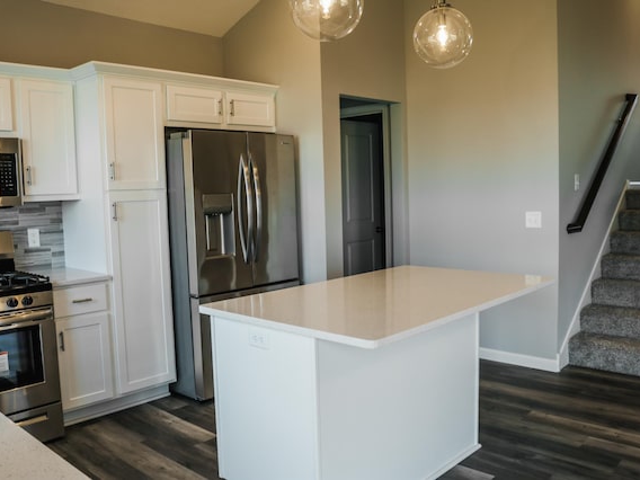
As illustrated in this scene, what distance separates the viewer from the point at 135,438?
333cm

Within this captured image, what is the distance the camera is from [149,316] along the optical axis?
3.84 metres

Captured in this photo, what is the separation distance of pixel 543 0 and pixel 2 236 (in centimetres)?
391

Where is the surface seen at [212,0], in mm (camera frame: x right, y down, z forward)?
(-806, -1794, 4469)

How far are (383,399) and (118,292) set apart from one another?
6.39 feet

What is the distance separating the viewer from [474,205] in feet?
15.3

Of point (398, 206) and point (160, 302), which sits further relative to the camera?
point (398, 206)

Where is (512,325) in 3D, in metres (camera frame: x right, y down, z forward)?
(1.44, 0.64, 4.48)

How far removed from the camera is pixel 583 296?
463 cm

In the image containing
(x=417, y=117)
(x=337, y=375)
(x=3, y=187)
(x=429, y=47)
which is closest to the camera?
(x=337, y=375)

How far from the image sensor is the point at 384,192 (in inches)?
204

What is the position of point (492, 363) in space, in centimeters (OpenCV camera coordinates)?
(132, 94, 455)

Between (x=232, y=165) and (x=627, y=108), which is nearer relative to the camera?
(x=232, y=165)

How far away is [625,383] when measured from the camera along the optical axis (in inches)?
157

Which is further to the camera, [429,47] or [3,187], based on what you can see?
[3,187]

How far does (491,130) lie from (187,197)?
2.34m

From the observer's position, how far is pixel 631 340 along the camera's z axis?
4320 millimetres

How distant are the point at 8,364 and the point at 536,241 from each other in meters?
3.49

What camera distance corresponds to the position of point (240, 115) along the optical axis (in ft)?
14.1

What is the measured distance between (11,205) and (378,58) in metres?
2.84

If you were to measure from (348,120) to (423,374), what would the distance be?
11.2ft

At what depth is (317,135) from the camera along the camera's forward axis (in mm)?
4289

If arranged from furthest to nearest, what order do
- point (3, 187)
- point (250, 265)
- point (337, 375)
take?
point (250, 265) > point (3, 187) > point (337, 375)
